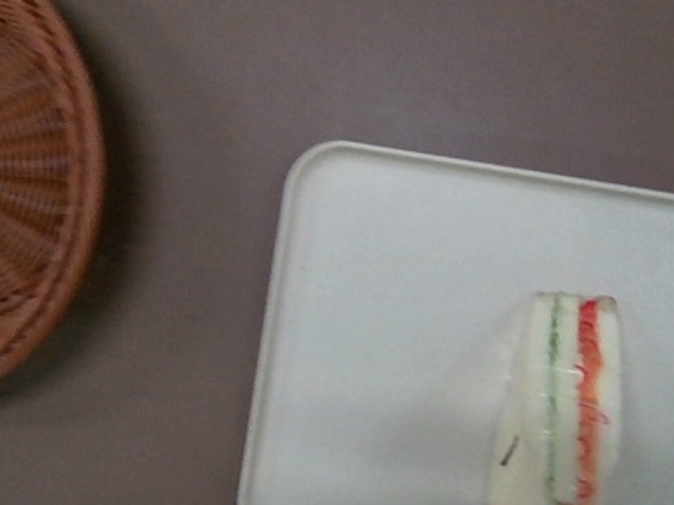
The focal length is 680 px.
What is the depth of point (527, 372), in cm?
41.6
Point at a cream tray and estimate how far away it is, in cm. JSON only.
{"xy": [393, 312], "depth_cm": 42.7}
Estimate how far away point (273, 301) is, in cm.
43.0
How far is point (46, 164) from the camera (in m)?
0.430
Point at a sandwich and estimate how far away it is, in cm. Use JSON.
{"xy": [567, 417], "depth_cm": 40.5}
